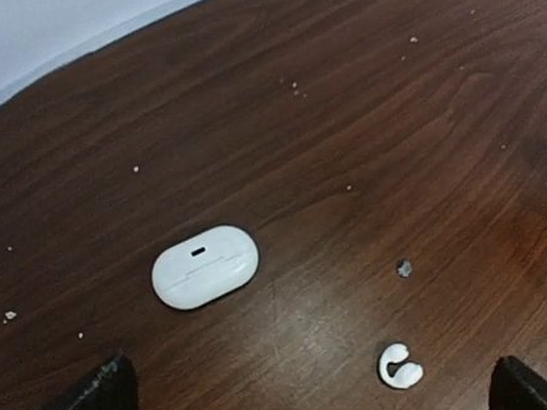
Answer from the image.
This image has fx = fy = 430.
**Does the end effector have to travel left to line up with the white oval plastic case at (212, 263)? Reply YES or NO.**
YES

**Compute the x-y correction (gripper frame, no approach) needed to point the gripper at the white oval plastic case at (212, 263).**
59mm left / 66mm down

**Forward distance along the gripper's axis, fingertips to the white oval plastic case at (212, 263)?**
134mm

